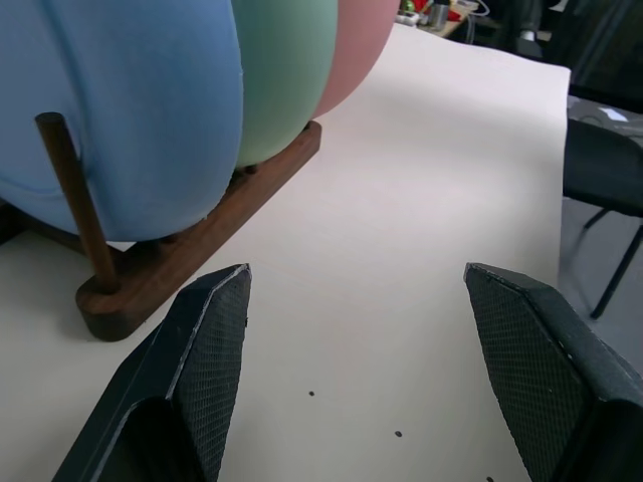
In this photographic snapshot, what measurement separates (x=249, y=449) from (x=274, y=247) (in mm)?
113

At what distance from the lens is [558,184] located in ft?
1.092

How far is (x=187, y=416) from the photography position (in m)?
0.061

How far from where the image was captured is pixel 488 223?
27.7 cm

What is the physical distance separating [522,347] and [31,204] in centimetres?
19.5

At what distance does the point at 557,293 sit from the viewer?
0.076 m

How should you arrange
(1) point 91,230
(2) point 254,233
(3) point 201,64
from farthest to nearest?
(2) point 254,233, (1) point 91,230, (3) point 201,64

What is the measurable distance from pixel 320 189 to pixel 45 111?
17.8cm

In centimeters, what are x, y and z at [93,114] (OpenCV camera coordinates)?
(-6.8, -3.8, 11.8)

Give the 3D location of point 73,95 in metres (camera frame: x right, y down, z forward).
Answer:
(-0.073, -0.043, 0.115)

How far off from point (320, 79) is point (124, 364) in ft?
0.531

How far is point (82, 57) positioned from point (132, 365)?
0.087 meters

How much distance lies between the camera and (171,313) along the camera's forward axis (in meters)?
0.072

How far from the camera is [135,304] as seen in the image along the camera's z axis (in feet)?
0.570

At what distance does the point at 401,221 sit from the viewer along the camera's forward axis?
264 millimetres

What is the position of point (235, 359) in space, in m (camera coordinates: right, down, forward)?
(-0.019, 0.026, 0.087)

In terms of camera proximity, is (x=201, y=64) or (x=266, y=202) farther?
(x=266, y=202)

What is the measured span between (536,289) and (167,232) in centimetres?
14.2

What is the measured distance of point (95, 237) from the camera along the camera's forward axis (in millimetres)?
153

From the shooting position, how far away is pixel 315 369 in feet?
0.575

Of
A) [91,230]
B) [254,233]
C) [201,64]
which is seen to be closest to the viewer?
[201,64]

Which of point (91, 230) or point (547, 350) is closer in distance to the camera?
point (547, 350)

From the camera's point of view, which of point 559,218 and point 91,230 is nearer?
point 91,230
